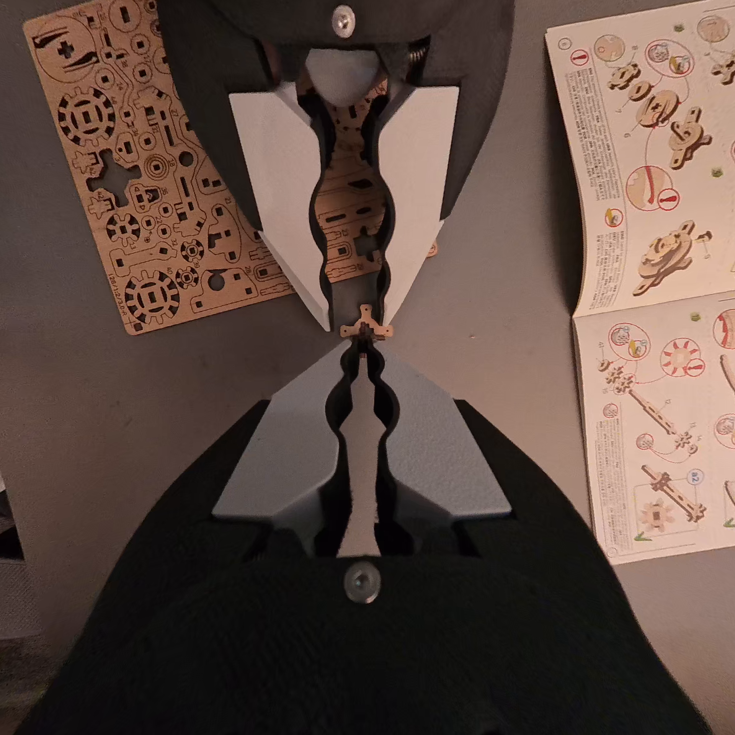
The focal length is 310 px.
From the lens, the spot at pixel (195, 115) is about 9.2 centimeters away.
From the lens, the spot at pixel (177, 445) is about 18.4 centimeters away.
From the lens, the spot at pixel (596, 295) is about 16.5 centimeters away.
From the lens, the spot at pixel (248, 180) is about 10.5 centimeters away.
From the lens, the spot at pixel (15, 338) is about 17.7 centimeters away.
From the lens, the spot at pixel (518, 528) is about 6.2 centimeters away.
